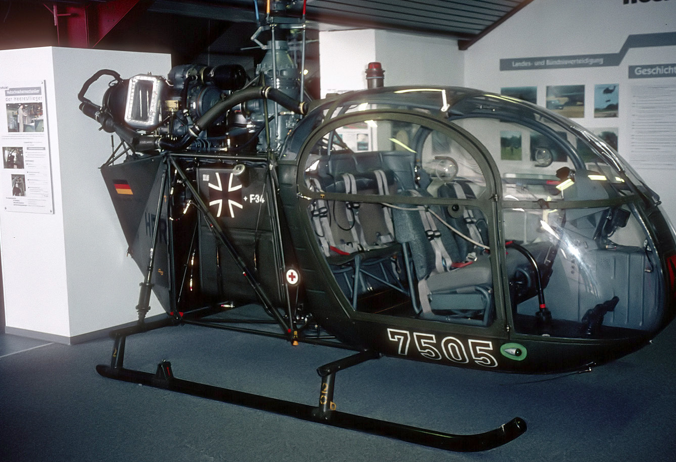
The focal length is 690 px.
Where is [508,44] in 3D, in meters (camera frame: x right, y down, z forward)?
(2.17, -2.38, 8.68)

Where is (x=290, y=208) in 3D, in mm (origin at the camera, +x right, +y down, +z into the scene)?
(-259, -124, 3768)

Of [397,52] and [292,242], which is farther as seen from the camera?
[397,52]

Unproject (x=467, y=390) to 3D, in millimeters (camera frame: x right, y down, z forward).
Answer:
(762, 937, 4047)

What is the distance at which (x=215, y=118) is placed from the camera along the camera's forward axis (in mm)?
3863

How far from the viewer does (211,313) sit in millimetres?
4560

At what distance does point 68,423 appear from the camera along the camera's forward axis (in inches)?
145

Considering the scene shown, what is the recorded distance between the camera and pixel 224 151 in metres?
4.24

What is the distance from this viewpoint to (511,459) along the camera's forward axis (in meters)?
3.21

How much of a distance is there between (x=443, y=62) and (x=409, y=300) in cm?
548

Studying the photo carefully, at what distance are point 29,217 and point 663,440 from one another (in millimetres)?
4355

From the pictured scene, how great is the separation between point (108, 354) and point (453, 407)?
2427 millimetres

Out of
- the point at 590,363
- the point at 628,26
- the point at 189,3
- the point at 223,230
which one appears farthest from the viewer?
the point at 628,26

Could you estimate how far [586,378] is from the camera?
13.8ft

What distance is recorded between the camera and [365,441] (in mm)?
3424

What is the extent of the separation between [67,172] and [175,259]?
1128 millimetres

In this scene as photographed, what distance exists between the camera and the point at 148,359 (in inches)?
185

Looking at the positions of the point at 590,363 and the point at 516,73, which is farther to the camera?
the point at 516,73

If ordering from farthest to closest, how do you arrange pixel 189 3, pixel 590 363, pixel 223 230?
pixel 189 3, pixel 223 230, pixel 590 363

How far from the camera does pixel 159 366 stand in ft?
13.5

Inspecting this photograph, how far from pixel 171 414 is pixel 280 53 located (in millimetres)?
2521

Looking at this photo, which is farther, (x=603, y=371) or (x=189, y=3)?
(x=189, y=3)

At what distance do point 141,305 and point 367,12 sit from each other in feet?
15.2
